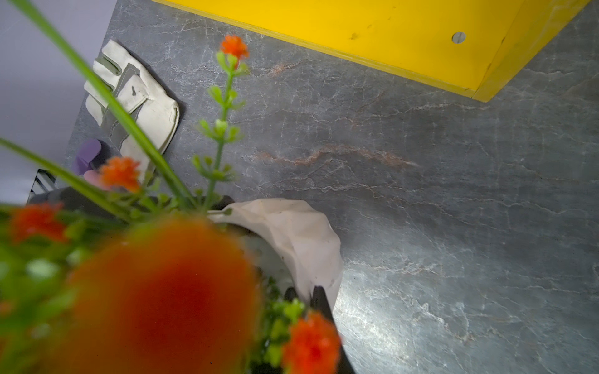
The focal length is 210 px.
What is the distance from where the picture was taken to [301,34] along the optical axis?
0.760 ft

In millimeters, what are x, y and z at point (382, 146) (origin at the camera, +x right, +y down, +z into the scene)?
(77, -31, 200)

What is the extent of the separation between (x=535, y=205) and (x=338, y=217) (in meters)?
0.149

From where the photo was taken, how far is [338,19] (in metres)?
0.216

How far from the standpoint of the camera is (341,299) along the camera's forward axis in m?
0.200

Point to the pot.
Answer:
(301,240)

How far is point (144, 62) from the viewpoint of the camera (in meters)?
0.342

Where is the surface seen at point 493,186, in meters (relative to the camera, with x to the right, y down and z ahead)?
(0.153, 0.003, 0.167)

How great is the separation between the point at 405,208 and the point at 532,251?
0.290ft

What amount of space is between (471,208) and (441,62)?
117 mm

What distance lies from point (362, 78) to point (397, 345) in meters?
0.232

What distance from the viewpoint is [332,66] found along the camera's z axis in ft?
0.737

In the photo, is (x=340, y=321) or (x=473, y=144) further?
(x=340, y=321)

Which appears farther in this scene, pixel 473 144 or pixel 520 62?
pixel 473 144

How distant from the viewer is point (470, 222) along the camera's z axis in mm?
170

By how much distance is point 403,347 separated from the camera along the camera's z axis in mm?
179

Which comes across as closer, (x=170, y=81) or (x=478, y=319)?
(x=478, y=319)

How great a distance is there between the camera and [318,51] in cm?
23.1
